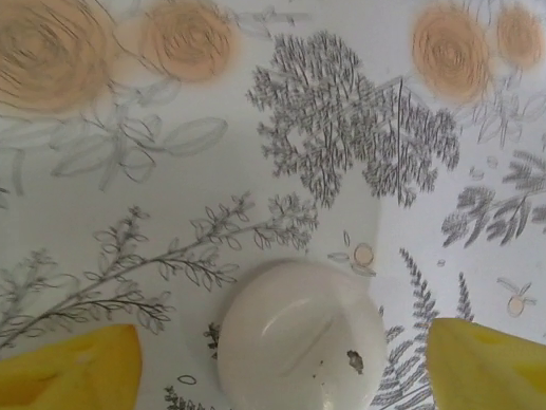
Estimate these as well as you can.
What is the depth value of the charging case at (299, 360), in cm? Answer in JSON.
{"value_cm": 11.3}

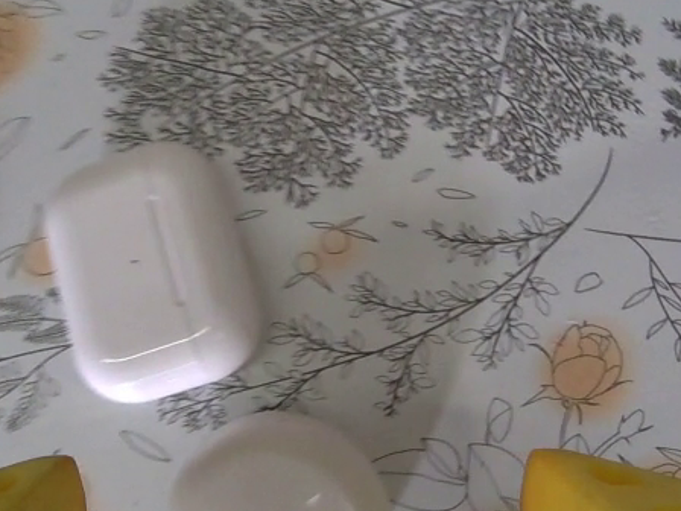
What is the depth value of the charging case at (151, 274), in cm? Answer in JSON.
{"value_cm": 12.9}

